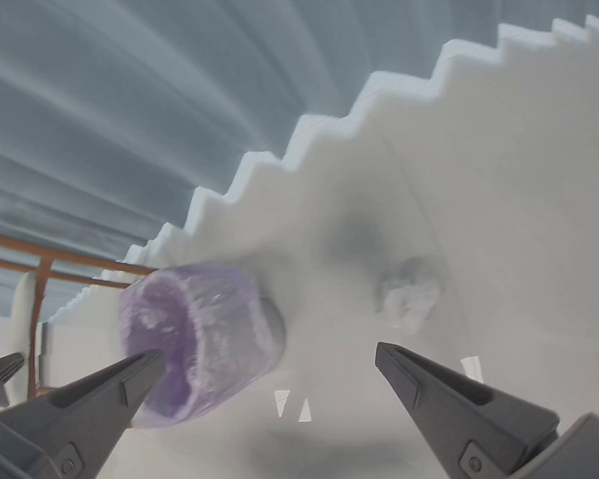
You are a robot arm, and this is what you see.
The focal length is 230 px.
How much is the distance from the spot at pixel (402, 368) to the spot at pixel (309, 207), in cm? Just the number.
45.1
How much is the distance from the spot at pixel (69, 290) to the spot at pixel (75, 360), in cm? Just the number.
47.1
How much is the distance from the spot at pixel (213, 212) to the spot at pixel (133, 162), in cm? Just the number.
27.1
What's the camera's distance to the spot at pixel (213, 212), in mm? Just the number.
654
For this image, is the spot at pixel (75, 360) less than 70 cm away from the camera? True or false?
False
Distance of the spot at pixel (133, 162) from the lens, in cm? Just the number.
50.0
